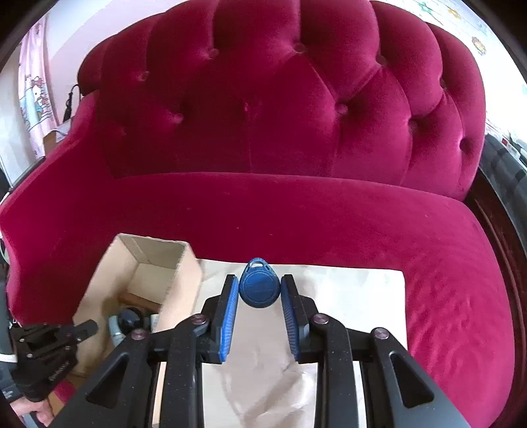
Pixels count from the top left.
Give the blue key fob's coordinates in the camera frame, in cm, with axes x forward, y left, z up.
Answer: (12.0, 0.1, -3.3)
